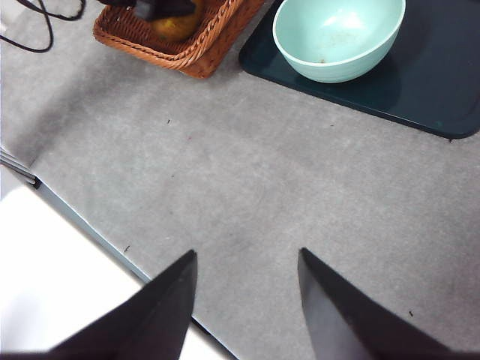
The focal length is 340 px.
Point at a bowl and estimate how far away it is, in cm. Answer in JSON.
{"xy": [332, 40], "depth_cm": 37.4}
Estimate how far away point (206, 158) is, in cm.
37.5
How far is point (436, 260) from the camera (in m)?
0.263
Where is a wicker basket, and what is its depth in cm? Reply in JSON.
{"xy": [118, 29], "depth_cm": 46.4}
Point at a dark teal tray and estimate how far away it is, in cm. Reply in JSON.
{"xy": [424, 88], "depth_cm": 31.8}
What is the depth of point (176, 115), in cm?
41.7
